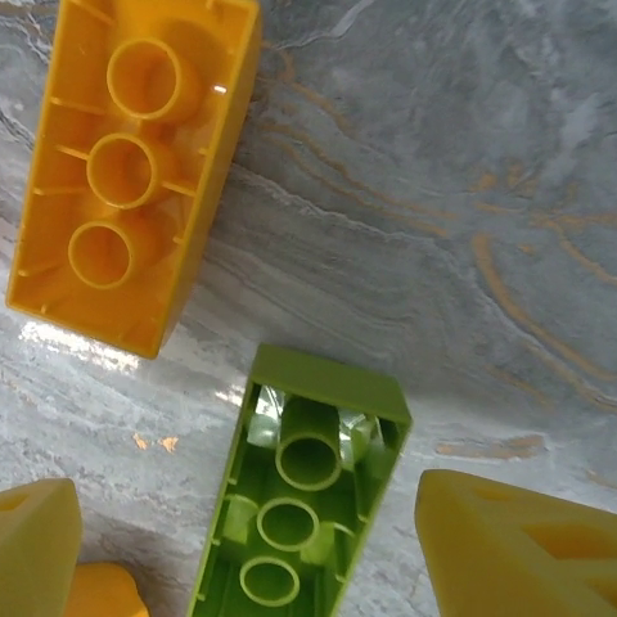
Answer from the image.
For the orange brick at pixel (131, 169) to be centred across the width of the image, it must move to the right.
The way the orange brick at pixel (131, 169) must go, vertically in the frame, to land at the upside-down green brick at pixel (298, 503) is down.
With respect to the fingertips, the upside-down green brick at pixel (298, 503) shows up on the right side of the frame.
